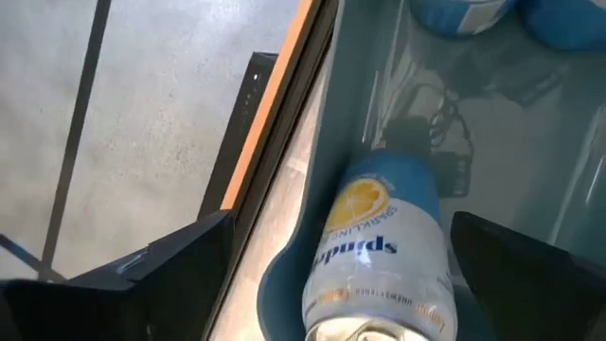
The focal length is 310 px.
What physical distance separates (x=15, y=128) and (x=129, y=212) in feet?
2.777

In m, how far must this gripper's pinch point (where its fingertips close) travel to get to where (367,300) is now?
0.030

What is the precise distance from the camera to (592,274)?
62mm

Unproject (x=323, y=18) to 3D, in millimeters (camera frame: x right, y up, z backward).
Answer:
(13, 115, -227)

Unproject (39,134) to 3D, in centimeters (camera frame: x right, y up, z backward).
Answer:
(-139.1, 20.2, -158.3)

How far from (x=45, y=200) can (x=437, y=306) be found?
210.3cm

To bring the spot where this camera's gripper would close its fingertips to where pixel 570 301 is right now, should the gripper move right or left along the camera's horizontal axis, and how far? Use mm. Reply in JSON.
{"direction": "right", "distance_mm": 43}

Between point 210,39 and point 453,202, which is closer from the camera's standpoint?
point 453,202

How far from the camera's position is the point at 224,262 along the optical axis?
0.100 metres

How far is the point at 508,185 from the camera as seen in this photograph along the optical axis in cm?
21.1

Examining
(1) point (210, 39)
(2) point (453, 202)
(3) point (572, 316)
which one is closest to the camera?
(3) point (572, 316)

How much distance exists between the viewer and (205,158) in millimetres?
1295

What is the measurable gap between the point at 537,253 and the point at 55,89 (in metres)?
1.987

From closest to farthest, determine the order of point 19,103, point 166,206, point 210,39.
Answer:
point 210,39, point 166,206, point 19,103

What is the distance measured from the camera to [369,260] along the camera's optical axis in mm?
122

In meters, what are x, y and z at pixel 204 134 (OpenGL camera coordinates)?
(-0.422, 0.162, -1.283)

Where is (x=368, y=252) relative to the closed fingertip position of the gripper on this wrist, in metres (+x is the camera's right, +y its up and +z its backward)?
(0.016, -0.013, -0.015)

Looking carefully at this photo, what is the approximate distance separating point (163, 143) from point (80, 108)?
1.679 feet

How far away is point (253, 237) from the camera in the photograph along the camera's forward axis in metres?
0.278

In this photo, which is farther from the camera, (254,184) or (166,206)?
(166,206)

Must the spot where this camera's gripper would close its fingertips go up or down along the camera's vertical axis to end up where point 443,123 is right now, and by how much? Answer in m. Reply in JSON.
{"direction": "up", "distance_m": 0.055}

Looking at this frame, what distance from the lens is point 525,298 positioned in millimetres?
72

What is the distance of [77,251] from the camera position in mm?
1612

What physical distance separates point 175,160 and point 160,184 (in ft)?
0.468

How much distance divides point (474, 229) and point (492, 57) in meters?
0.169

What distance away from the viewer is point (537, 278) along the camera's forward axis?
0.225 ft

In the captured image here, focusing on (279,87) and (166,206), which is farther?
(166,206)
